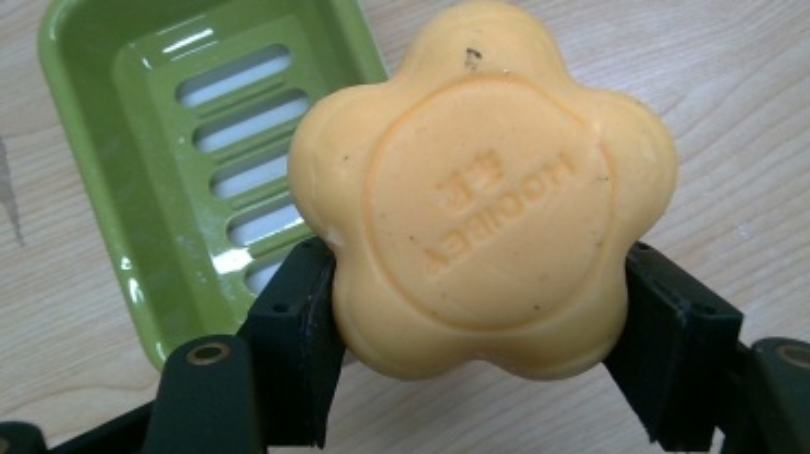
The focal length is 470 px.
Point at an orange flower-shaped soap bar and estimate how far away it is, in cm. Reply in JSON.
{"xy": [483, 174], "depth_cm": 5.9}
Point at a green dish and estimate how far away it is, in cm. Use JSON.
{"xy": [185, 81], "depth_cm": 16.7}
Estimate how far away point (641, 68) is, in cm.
17.0
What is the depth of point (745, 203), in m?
0.166
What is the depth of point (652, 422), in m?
0.070
